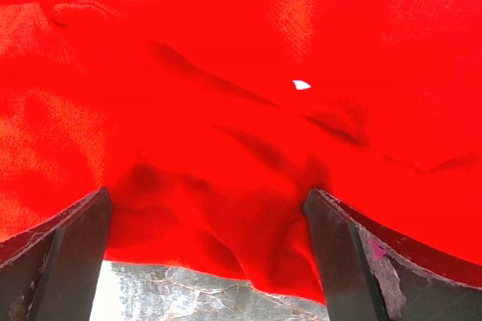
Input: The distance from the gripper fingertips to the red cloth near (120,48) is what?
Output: 66 mm
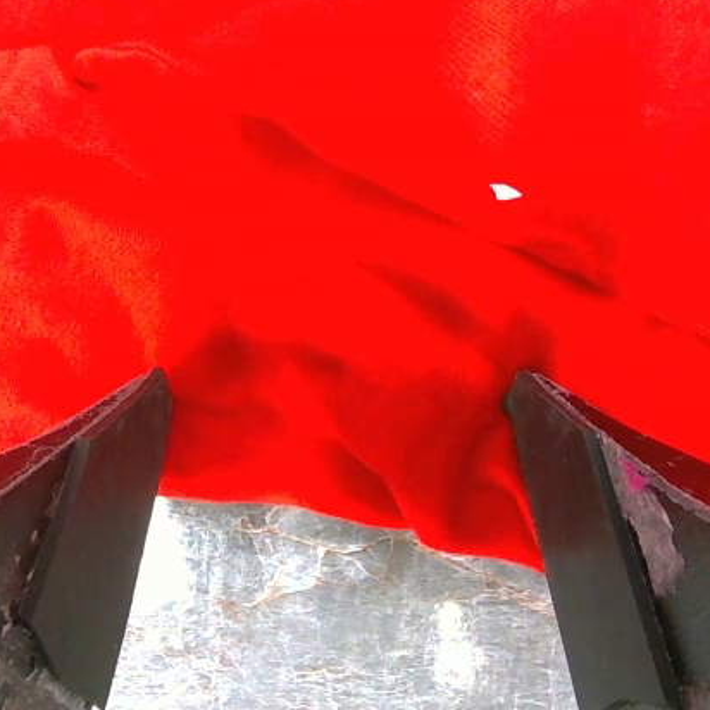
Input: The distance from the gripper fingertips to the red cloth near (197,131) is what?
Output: 64 mm
